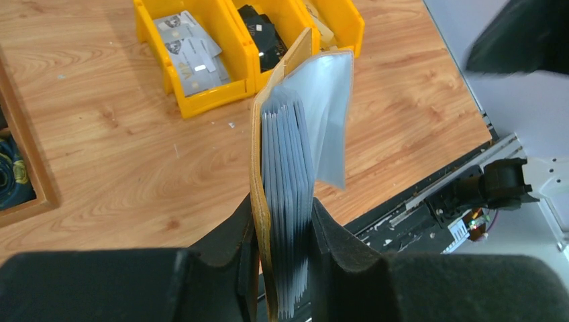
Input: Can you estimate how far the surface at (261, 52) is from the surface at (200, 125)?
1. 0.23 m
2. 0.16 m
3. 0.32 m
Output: 2.
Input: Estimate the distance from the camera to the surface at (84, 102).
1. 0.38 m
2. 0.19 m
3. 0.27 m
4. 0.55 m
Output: 1.
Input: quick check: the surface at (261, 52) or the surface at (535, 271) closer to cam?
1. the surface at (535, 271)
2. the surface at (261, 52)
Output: 1.
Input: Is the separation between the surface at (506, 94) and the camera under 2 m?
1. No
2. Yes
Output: 2.
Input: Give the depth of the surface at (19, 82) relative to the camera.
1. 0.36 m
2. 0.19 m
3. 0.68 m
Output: 1.
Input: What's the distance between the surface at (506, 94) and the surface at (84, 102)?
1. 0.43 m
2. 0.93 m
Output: 2.
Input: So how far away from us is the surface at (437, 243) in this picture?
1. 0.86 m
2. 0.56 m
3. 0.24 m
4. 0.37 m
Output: 2.
